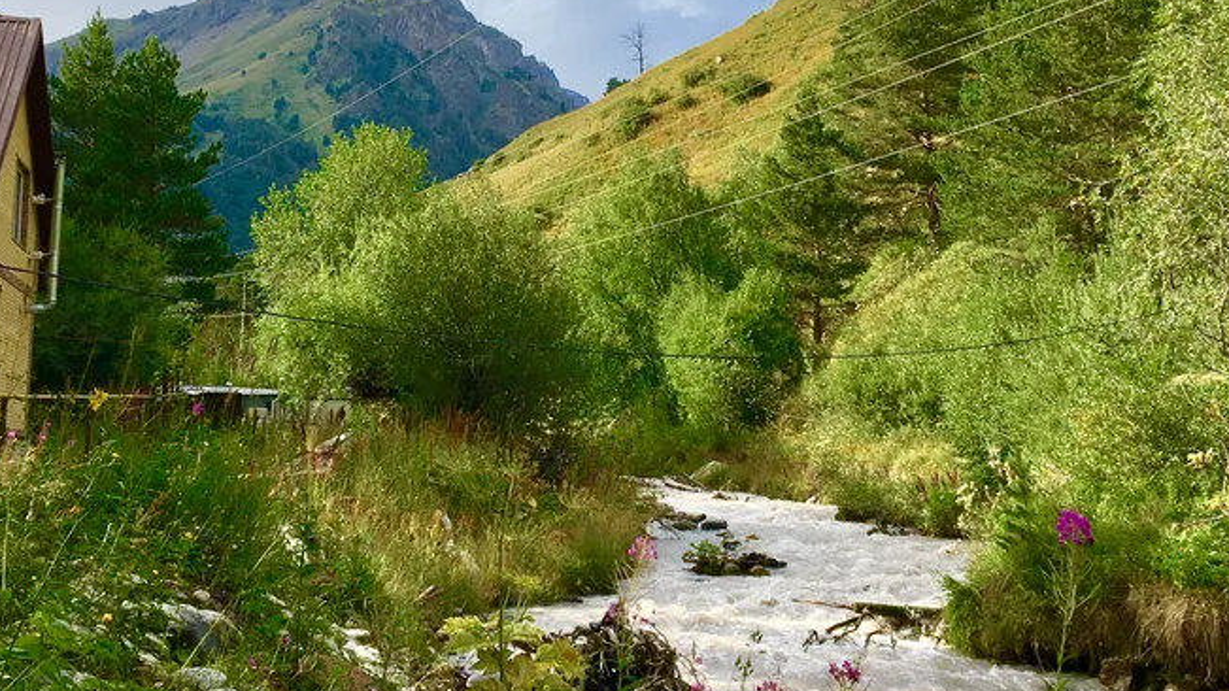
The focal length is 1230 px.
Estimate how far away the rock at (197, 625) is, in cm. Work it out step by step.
Edge pixels: (161, 611), (234, 627)
Real size ≈ 37.5 cm
Size in the image = √((234 − 161)² + (627 − 611)²) = 75 px
Distance from the camera = focal length × real size / size in the image = 1230 × 37.5 / 75 = 615.0 cm
